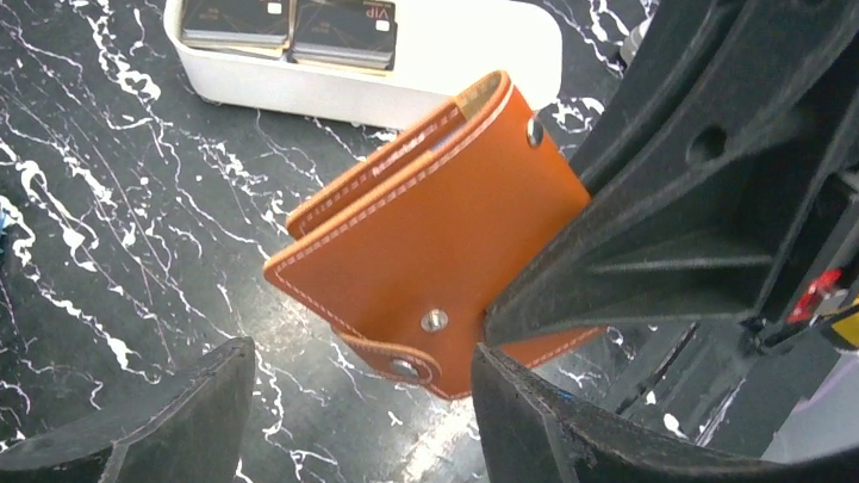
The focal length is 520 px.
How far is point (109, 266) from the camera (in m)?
0.452
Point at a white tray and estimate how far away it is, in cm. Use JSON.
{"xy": [466, 38], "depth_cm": 52.2}
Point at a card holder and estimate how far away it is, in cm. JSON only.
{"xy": [423, 229], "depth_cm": 13.4}
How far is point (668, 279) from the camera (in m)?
0.157
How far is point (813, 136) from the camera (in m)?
0.113
